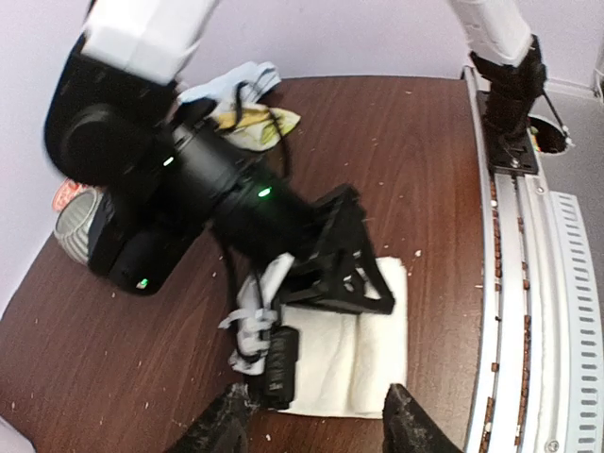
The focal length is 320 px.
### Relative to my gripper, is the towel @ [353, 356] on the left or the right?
right

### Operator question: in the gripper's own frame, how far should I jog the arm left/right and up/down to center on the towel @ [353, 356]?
right: 3.4 centimetres, down: 10.7 centimetres

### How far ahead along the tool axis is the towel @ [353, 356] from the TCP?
12.3 centimetres

